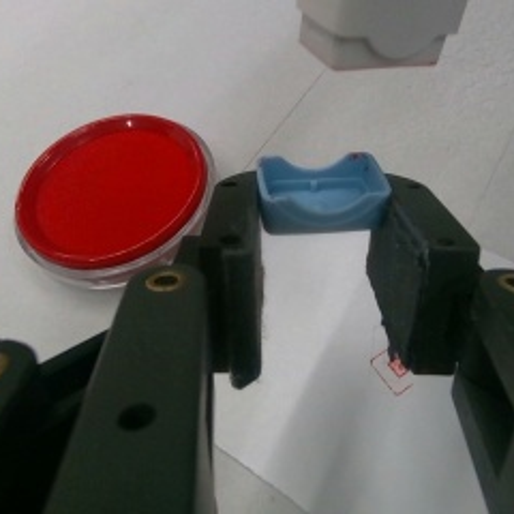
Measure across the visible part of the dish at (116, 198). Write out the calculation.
Actual size ≈ 7.8 cm
Edges: (24, 251), (205, 144)
Size in the image = √((205 - 24)² + (251 - 144)²) = 210 px
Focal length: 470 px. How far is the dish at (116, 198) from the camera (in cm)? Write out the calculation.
Distance from the camera = focal length · actual size / size in the image = 470 · 7.8 / 210 = 17.5 cm
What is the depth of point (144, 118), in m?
0.198
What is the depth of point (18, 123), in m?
0.230
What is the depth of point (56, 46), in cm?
26.3
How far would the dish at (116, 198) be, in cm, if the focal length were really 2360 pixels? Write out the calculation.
Distance from the camera = focal length · actual size / size in the image = 2360 · 7.8 / 210 = 87.7 cm
